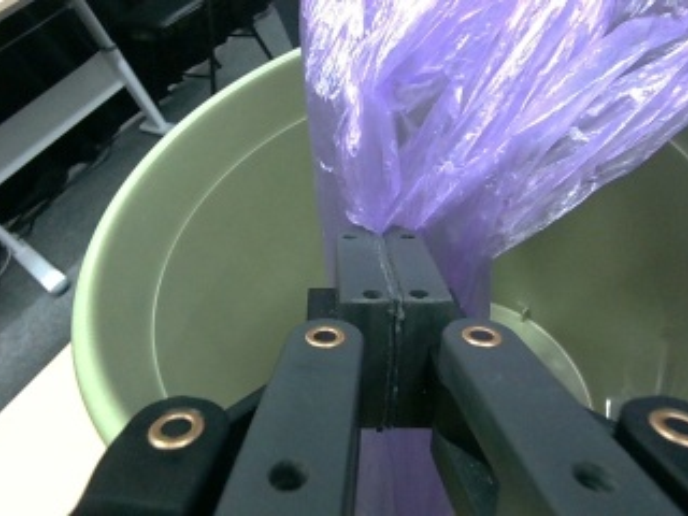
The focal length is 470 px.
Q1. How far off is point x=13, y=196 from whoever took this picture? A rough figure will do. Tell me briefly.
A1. About 181 cm from the camera.

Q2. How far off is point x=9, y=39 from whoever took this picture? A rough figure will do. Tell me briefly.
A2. About 165 cm from the camera.

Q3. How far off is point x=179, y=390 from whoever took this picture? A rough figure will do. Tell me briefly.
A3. About 17 cm from the camera.

